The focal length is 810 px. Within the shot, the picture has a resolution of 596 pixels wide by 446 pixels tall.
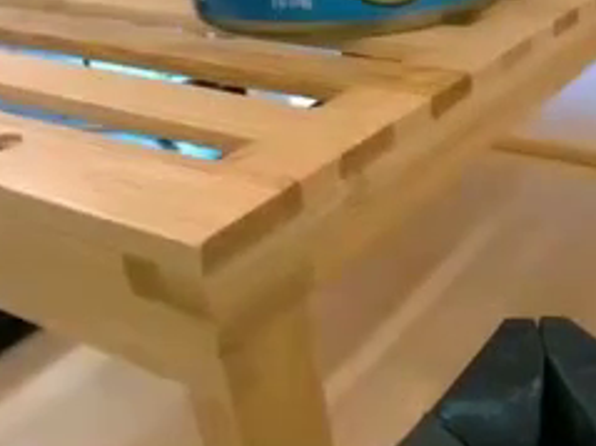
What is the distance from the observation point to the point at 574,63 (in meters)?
0.19

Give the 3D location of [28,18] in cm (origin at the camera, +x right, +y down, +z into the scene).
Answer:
(-6.8, -5.3, 22.3)

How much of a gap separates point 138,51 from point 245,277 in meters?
0.09

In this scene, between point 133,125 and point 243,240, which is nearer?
point 243,240

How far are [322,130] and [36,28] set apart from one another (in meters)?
0.11

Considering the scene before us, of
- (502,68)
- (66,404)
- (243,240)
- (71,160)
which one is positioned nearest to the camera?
(243,240)

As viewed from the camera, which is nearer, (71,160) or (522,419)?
(522,419)

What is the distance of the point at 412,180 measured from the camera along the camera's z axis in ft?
0.46

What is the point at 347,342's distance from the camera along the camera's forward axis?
358mm

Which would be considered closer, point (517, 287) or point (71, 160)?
point (71, 160)

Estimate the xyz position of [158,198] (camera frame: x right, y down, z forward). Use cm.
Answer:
(-1.9, -0.4, 11.9)

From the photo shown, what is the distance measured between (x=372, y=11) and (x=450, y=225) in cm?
27.5

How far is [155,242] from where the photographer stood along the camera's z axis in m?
0.11

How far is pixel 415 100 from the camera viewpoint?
14.0 centimetres

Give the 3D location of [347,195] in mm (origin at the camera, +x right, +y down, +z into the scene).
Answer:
(8, -4, 127)

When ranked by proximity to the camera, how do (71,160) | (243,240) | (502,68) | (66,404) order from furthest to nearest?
(66,404)
(502,68)
(71,160)
(243,240)

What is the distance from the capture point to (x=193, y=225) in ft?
0.36

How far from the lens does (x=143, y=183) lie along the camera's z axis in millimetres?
123

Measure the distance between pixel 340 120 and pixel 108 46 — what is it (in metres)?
0.08

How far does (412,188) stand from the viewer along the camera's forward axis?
0.463 feet

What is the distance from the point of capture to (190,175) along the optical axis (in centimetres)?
12.3

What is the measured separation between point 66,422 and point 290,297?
248mm

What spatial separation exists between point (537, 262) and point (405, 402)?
117mm
